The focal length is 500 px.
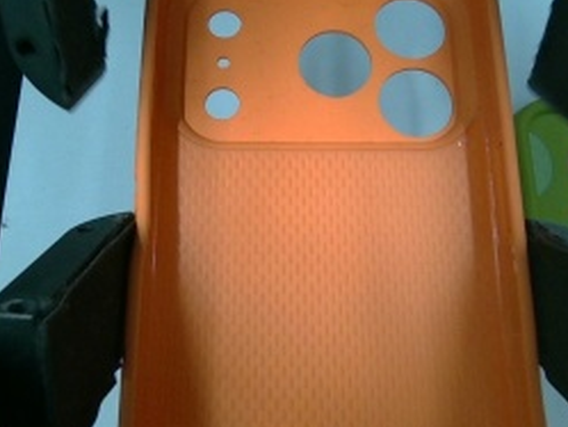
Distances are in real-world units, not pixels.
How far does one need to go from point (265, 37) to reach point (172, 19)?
19 millimetres

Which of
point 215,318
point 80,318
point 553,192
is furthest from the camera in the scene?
point 553,192

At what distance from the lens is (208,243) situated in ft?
0.296

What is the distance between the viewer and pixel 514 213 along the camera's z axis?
0.279 feet

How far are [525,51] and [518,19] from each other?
0.054 feet

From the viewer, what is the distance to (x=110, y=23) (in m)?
0.208

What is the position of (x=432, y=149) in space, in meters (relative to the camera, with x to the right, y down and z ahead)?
(0.028, -0.012, 0.095)

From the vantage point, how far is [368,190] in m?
0.093

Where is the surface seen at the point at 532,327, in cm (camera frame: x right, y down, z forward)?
(4.1, 1.9, 8.2)

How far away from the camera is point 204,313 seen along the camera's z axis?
0.088 metres

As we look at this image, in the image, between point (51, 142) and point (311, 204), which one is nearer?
point (311, 204)

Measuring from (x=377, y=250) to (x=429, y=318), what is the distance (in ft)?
0.049

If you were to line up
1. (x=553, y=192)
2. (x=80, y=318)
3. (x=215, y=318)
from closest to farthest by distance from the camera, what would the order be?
1. (x=80, y=318)
2. (x=215, y=318)
3. (x=553, y=192)

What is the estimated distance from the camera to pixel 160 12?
9.4 centimetres

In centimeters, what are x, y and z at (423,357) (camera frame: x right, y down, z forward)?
(2.4, 2.5, 8.7)

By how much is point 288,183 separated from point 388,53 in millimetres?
34

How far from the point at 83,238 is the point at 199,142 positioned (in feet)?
0.097

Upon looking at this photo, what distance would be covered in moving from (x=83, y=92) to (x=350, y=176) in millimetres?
53

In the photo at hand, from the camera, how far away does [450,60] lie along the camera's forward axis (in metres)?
0.100

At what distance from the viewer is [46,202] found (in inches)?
7.25

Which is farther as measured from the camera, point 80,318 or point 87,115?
point 87,115

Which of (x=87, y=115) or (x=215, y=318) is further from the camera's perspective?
(x=87, y=115)

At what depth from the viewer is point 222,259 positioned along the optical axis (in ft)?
0.294
